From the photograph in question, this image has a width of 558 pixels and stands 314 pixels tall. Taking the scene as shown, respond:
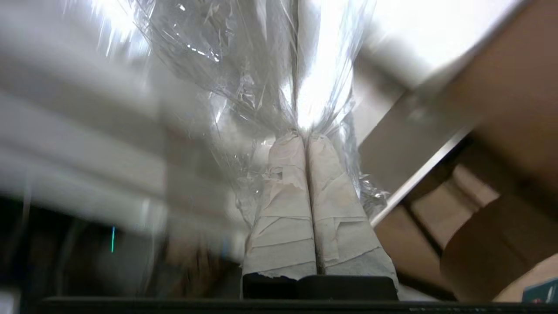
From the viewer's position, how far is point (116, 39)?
0.330m
